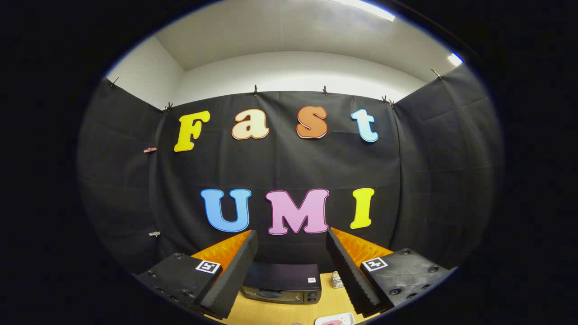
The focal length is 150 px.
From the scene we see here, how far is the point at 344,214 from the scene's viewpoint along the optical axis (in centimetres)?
76.1

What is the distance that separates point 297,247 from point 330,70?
6.198 ft

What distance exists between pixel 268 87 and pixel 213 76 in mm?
795

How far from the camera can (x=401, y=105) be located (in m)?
0.848

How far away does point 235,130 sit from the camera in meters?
0.820

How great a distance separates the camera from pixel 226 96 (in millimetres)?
859

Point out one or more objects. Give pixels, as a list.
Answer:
- wooden table (275, 313)
- black toaster oven (281, 284)
- white plate (335, 319)

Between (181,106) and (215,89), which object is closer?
(181,106)

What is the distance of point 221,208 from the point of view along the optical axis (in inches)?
29.25

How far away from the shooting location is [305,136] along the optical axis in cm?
83.0

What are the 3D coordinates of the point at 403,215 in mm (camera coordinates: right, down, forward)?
(778, 412, 744)

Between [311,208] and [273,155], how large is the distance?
15.52 inches

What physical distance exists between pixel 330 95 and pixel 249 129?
2.028 feet

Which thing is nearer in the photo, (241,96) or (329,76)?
(241,96)

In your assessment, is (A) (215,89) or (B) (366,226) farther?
(A) (215,89)

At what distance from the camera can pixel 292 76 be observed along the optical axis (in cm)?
119.2

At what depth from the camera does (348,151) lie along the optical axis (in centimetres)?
82.5

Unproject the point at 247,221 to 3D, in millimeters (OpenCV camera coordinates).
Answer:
(-260, 366, 737)
